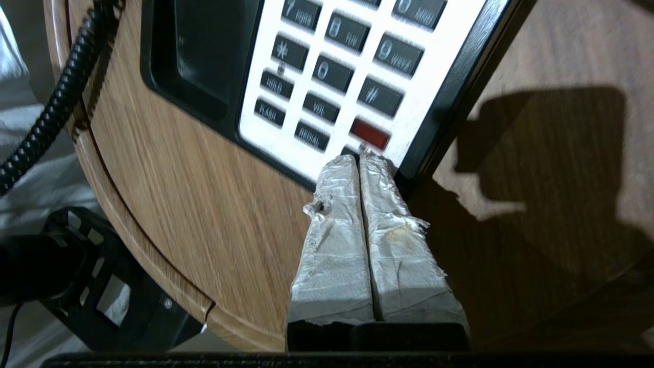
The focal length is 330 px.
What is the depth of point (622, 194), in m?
0.124
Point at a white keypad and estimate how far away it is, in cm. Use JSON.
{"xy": [327, 76], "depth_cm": 12.5}
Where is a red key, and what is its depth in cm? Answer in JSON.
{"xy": [370, 134], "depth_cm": 12.4}
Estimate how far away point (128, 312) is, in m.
0.447
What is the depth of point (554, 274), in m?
0.139
